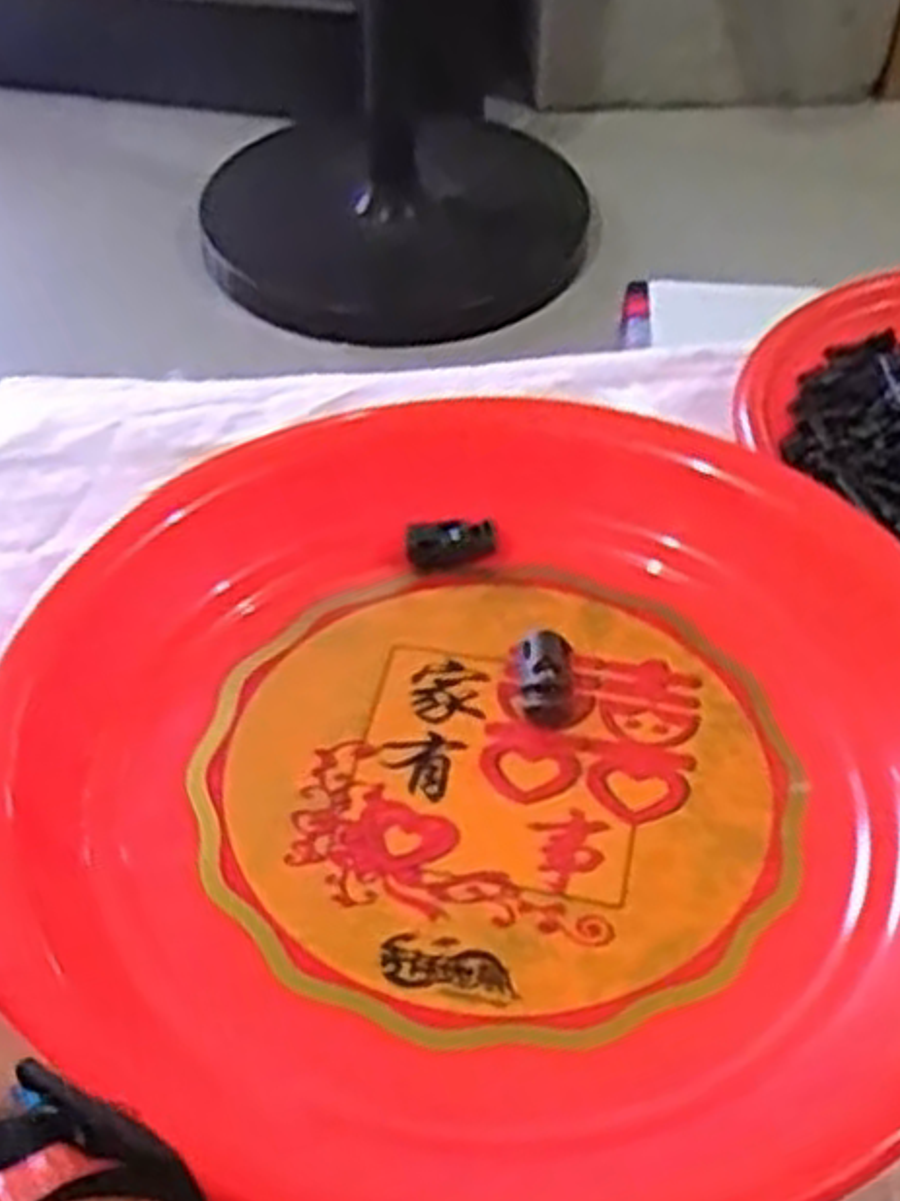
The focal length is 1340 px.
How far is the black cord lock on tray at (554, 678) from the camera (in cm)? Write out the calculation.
Endpoints: (549, 628), (549, 729)
Real size ≈ 2.8 cm
Size in the image = 729 - 628 = 101 px
Distance from the camera = focal length · real size / size in the image = 1340 · 2.8 / 101 = 37.1 cm
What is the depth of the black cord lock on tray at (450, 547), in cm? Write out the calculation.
Endpoints: (404, 551), (497, 540)
Real size ≈ 2.8 cm
Size in the image = √((497 - 404)² + (551 - 540)²) = 94 px
Distance from the camera = focal length · real size / size in the image = 1340 · 2.8 / 94 = 39.9 cm
